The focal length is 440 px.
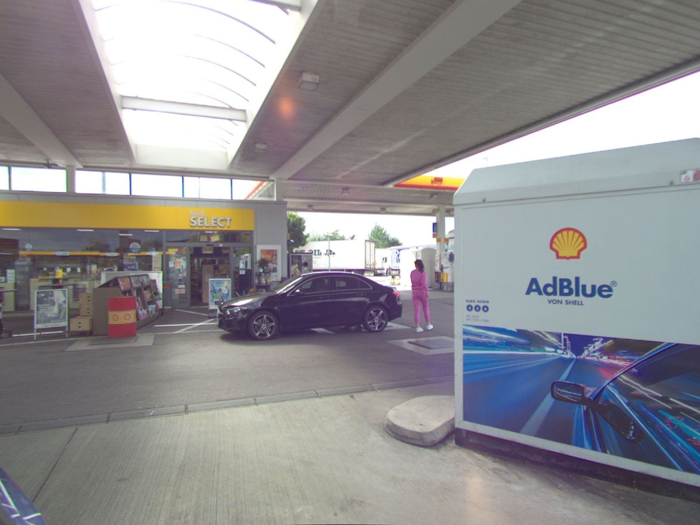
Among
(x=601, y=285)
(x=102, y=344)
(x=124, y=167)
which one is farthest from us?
(x=124, y=167)

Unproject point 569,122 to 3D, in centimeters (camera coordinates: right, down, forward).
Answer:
(156, -97, 313)

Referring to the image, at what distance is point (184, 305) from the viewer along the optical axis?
52.4ft

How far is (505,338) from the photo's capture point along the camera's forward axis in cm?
927

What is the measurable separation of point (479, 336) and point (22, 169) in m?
15.3

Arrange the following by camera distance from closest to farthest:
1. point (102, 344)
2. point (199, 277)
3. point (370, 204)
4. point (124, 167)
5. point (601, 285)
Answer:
1. point (601, 285)
2. point (102, 344)
3. point (124, 167)
4. point (199, 277)
5. point (370, 204)

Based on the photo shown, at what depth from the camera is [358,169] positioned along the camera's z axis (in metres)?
16.4

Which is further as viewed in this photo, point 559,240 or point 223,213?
point 223,213

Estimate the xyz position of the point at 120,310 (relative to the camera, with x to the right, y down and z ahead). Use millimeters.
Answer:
(-5163, 1049, 9732)

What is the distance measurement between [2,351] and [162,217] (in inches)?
304

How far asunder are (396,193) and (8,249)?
19.6 m

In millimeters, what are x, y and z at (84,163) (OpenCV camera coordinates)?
(-8950, -3238, 14554)

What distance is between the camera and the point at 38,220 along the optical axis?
46.5 feet

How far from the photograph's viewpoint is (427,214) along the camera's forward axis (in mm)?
31545

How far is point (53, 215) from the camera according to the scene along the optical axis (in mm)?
14316

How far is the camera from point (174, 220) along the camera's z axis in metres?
15.7

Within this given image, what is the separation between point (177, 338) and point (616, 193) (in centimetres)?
913

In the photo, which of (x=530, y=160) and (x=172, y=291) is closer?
(x=530, y=160)

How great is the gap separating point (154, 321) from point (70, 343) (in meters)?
3.45

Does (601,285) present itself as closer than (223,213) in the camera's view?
Yes

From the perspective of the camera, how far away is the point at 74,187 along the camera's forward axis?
14.7 meters

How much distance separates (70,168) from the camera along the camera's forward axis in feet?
48.1

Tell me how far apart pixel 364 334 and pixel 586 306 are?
7309 millimetres
